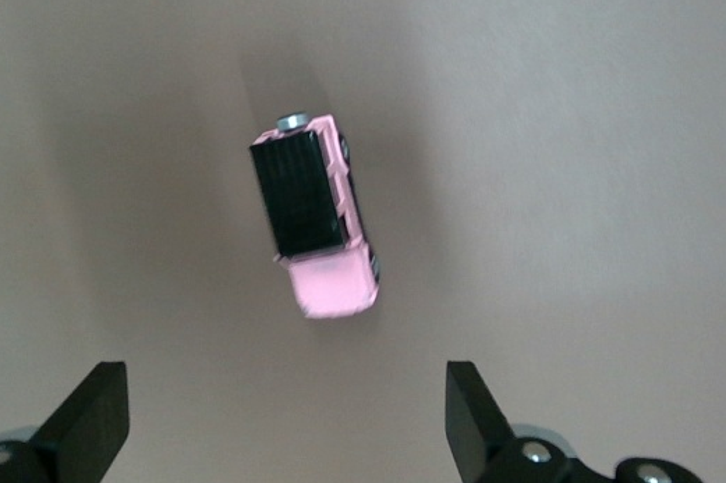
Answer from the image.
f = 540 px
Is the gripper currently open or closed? The gripper is open.
Tell me the along-axis distance from the gripper's tips to the jeep @ x=311, y=217. I need it in cm. Round it. Digits only. 12
Looking through the wrist camera, do I go up or down to face the jeep @ x=311, y=217 head-on? up
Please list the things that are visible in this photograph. A toy vehicle, two gripper fingers, a plain surface
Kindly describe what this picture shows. A pink toy vehicle with a black roof rests on a plain greyish surface, with the two black fingers of a gripper visible at the lower edge of the view.
